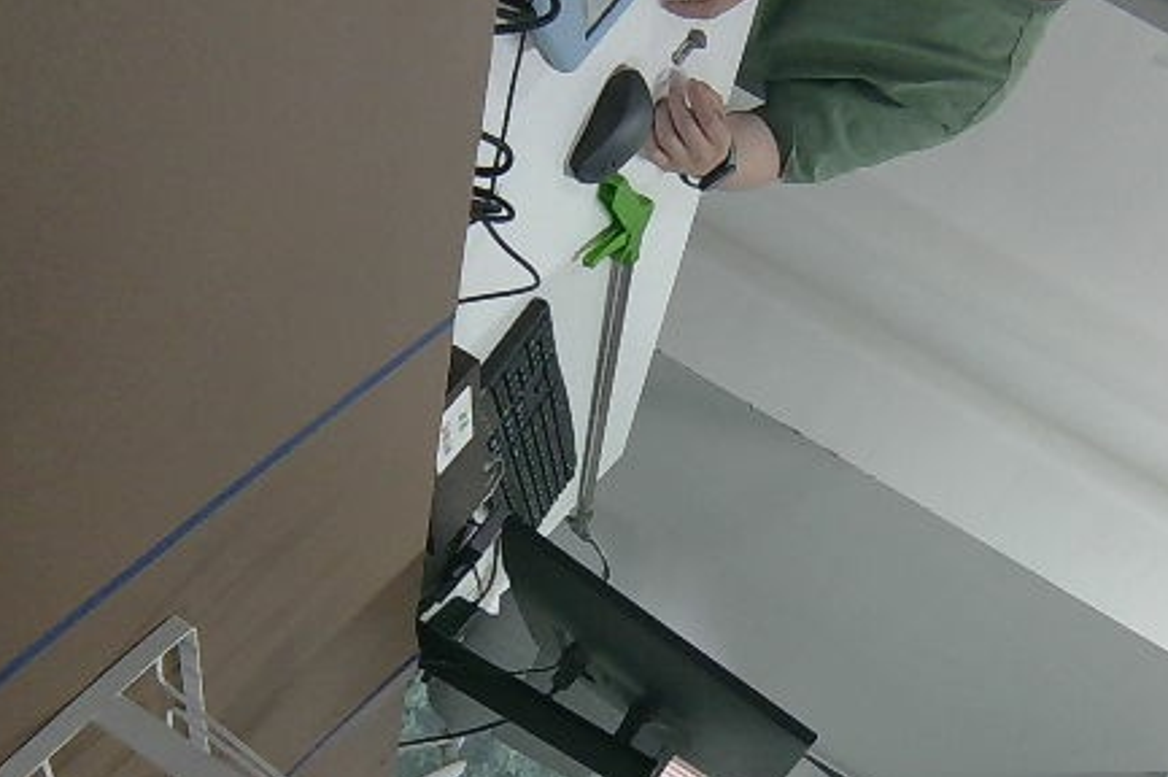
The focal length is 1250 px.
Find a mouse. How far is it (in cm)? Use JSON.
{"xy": [621, 122], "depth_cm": 109.8}
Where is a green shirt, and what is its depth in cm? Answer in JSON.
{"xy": [891, 41], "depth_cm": 141.2}
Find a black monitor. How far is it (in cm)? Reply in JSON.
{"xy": [681, 702], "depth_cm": 113.9}
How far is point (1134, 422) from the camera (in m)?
2.487
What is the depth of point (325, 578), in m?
0.860
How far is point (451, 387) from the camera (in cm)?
97.1
